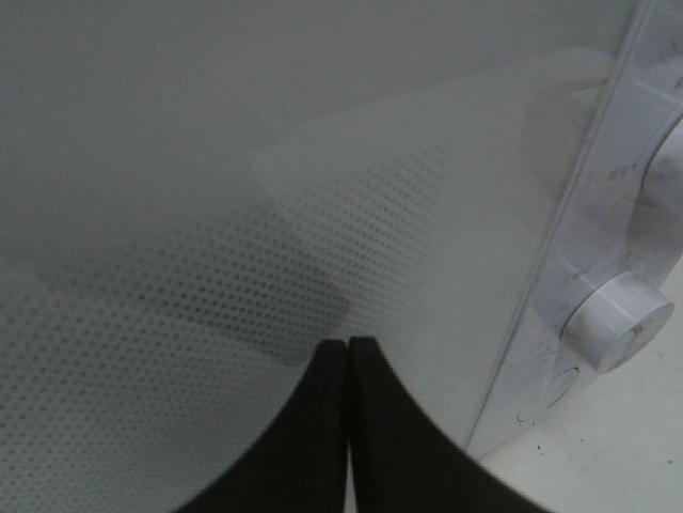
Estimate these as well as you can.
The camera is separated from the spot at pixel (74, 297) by 9 cm.
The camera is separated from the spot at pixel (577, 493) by 28 cm.
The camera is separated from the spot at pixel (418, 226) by 14 cm.
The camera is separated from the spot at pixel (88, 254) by 9 cm.
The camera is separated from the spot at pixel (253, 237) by 11 cm.
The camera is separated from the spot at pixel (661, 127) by 17 cm.
